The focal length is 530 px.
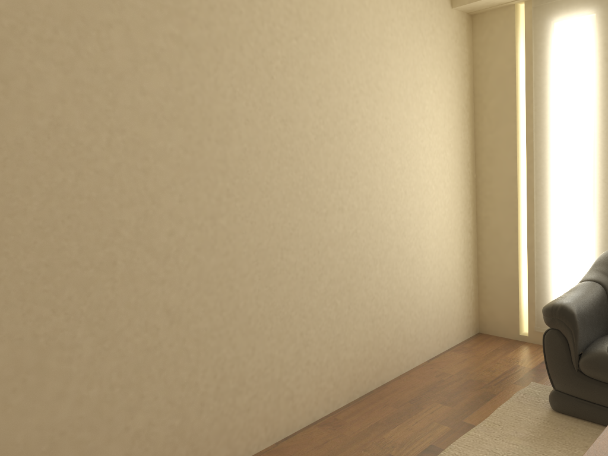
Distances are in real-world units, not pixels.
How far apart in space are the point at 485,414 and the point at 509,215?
5.57ft

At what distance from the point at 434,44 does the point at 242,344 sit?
2553 mm

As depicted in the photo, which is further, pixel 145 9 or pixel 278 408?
pixel 278 408

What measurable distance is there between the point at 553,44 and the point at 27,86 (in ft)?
11.2

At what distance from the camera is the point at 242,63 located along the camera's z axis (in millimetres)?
2635

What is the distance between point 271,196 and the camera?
2806 millimetres

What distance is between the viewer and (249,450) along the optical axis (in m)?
2.78

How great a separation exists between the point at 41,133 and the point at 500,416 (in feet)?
9.10

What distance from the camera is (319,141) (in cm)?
304

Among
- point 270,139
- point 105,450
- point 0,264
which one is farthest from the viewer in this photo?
point 270,139

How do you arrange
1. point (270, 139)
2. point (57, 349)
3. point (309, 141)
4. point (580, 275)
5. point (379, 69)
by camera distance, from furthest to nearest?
point (580, 275) → point (379, 69) → point (309, 141) → point (270, 139) → point (57, 349)

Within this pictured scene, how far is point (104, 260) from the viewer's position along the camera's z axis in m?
2.19

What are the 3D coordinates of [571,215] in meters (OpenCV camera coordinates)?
(1.93, -0.09, 3.80)

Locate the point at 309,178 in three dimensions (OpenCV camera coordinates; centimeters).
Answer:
(3, -28, 300)

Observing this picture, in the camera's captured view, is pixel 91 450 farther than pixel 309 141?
No

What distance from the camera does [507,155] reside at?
4.10 metres

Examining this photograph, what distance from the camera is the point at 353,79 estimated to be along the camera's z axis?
3.22 m

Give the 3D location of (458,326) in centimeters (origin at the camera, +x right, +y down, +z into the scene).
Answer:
(124, 79, 423)

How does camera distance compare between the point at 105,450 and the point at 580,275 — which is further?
the point at 580,275

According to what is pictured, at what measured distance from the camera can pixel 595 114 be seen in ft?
11.8

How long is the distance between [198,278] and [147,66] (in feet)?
3.23

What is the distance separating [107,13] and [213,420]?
6.29 feet

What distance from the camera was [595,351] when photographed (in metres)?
2.85
